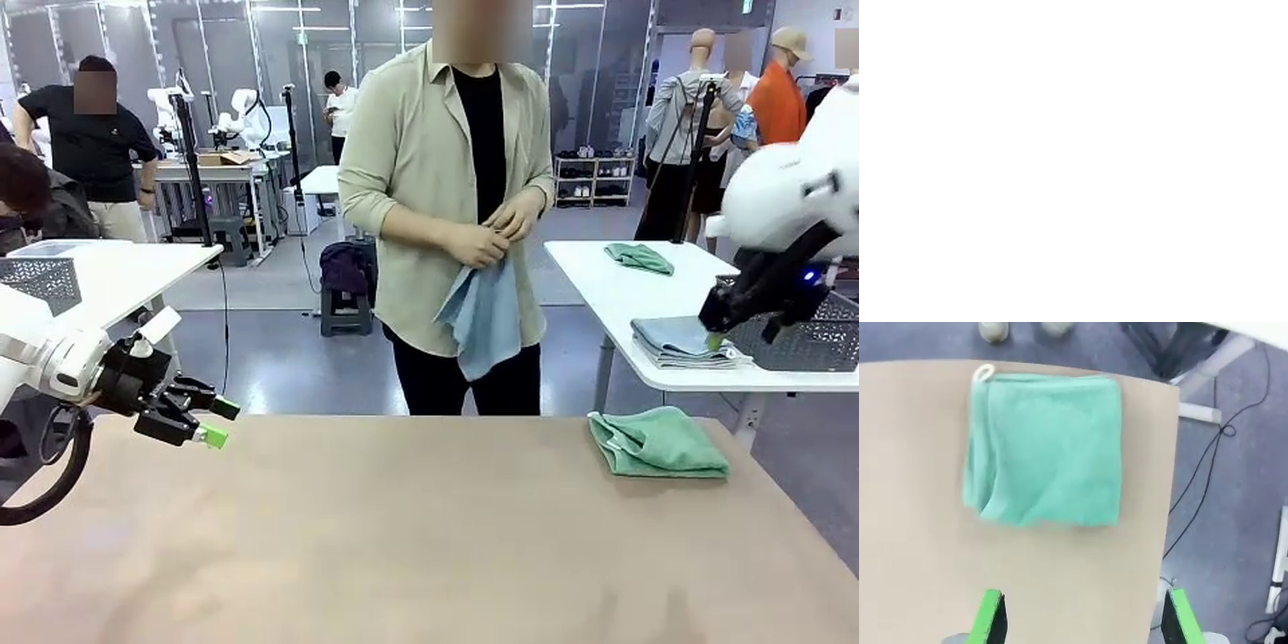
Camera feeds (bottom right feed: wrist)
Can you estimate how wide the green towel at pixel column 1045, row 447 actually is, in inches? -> 6.9 inches.
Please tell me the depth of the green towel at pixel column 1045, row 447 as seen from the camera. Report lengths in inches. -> 14.3 inches.
